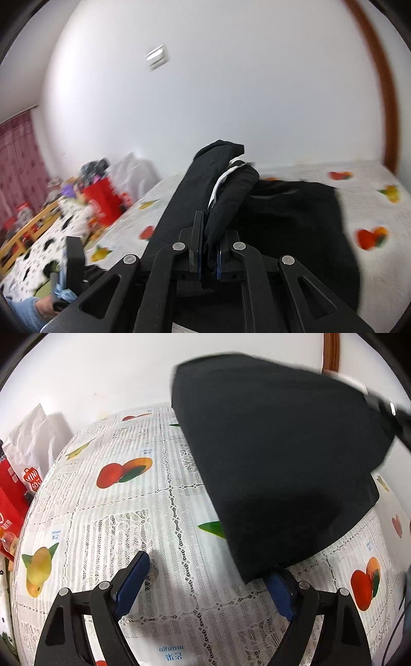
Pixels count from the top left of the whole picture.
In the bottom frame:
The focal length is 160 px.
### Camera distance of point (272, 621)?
8.5cm

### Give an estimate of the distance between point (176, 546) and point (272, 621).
9.5cm

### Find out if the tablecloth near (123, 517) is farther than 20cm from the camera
Nope

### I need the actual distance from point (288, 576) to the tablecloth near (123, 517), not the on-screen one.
14.3cm

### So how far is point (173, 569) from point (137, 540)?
4.0cm

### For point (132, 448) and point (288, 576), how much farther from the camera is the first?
14.0cm

